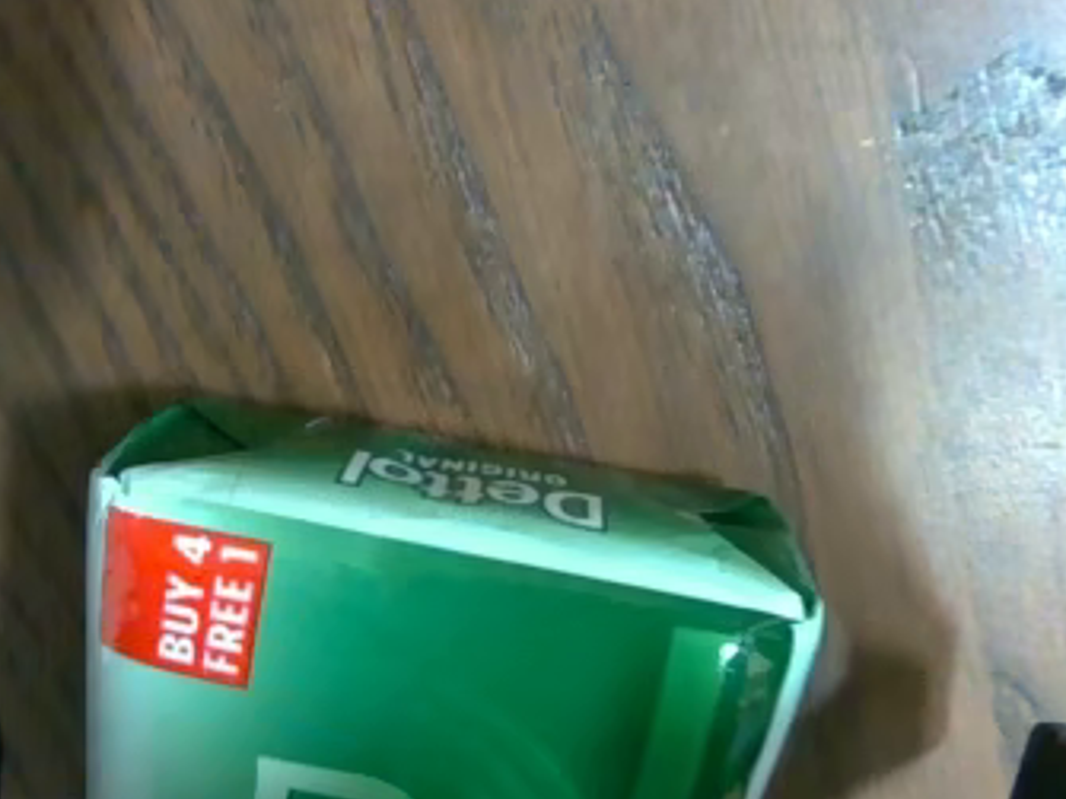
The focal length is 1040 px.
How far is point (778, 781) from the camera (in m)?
0.108
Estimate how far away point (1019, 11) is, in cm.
8.4
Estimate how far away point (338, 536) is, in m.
0.074
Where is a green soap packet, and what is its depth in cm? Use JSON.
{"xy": [456, 650], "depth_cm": 7.5}
